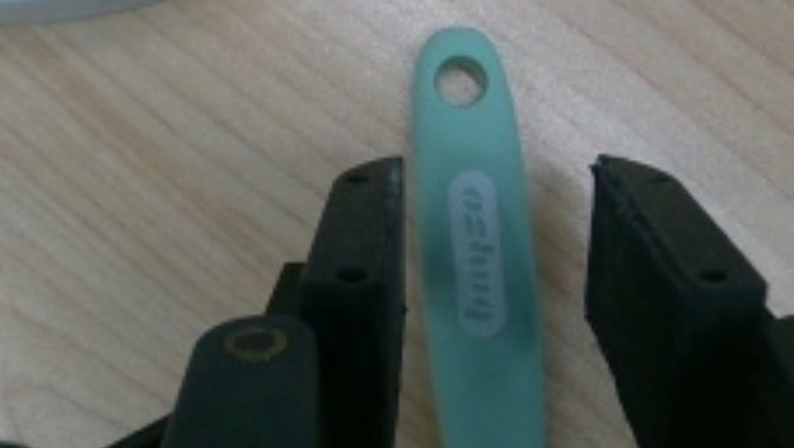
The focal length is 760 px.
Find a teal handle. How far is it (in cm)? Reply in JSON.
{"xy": [477, 278], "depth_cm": 11.4}
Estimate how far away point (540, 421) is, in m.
0.12
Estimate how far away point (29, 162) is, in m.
0.12
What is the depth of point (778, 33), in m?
0.12
